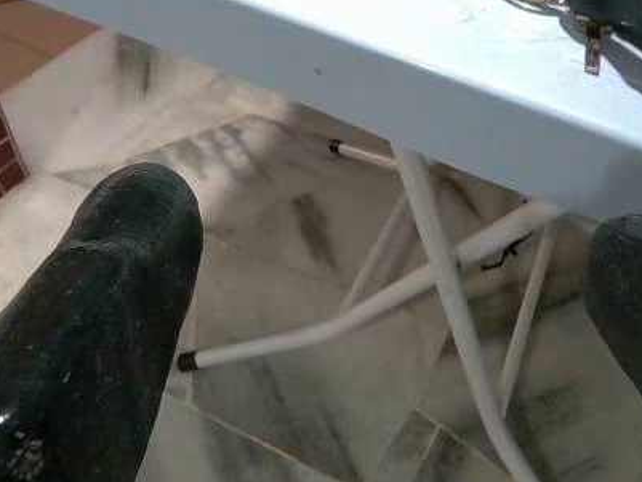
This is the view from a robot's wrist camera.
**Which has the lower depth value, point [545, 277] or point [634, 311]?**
point [634, 311]

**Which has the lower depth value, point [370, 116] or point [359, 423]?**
point [370, 116]

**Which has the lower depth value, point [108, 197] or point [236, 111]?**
point [108, 197]

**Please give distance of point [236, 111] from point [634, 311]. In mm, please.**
1161

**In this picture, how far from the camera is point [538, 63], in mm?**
222

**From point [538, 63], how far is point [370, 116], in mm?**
64

